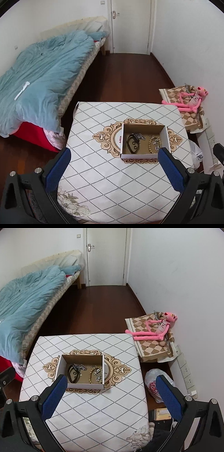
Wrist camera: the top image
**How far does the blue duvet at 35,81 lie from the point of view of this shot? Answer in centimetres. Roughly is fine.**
about 47 centimetres

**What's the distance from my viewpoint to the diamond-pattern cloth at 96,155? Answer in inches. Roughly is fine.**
about 16 inches

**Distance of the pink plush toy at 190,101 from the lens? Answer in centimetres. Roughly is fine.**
about 76 centimetres

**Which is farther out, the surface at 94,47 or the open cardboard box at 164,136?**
the surface at 94,47

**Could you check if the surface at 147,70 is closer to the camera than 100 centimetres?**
no

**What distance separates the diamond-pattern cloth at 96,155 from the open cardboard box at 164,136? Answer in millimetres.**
about 287 millimetres

